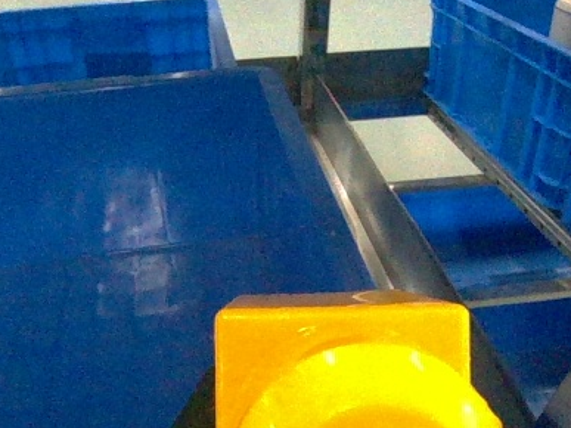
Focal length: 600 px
Pixel [37, 318] sits 501 millimetres from the camera.
The camera sees pixel [399, 248] at a depth of 654 millimetres.
From the camera's viewpoint, the farther of pixel [431, 71] and pixel [154, 270] is pixel [431, 71].
From the viewpoint of this photo, pixel [334, 222] is 324 millimetres away.
Of pixel [157, 371] and pixel [136, 185], the one farther from the camera is pixel [136, 185].
